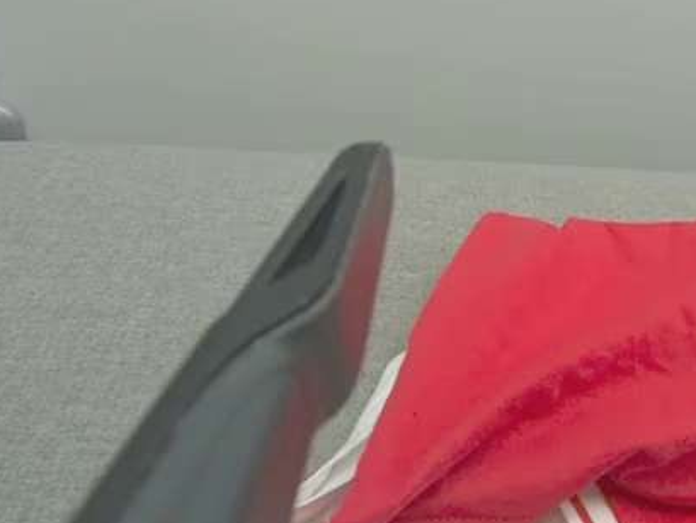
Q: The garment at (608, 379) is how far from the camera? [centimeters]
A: 27.0
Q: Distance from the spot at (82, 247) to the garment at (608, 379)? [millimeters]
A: 246
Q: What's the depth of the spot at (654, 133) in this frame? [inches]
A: 27.7
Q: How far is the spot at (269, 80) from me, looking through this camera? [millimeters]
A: 731
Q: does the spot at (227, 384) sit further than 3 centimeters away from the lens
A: yes
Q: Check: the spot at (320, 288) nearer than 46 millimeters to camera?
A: no
